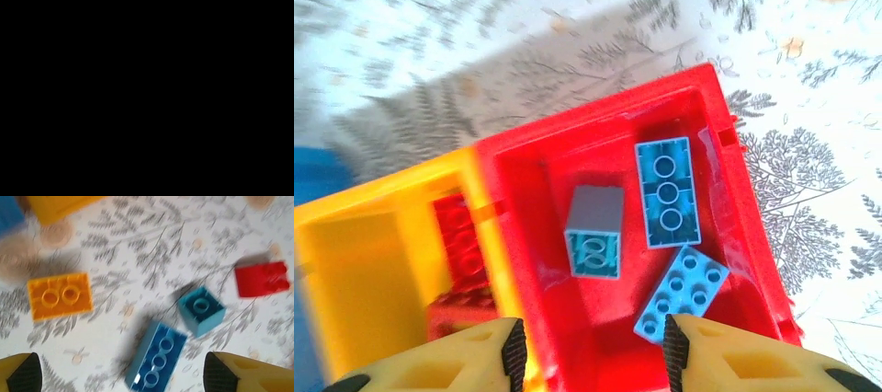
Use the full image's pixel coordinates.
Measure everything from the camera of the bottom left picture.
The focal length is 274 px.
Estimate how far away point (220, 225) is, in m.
0.28
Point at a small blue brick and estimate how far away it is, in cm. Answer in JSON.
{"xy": [202, 309], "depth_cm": 25.3}
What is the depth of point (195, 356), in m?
0.27
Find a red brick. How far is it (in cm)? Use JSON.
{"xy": [262, 279], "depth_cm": 27.0}
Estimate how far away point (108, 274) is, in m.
0.25
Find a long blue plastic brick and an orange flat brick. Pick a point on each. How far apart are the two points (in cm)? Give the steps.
Long blue plastic brick: pixel (157, 360), depth ≈ 24.2 cm
Orange flat brick: pixel (59, 295), depth ≈ 21.5 cm
Difference across the image ≈ 10.1 cm
Depth difference = 24.2 - 21.5 = 2.7 cm
Straight-line distance = sqrt(difference across the image^2 + depth difference^2) = sqrt(10.1^2 + 2.7^2) = 10.5 cm
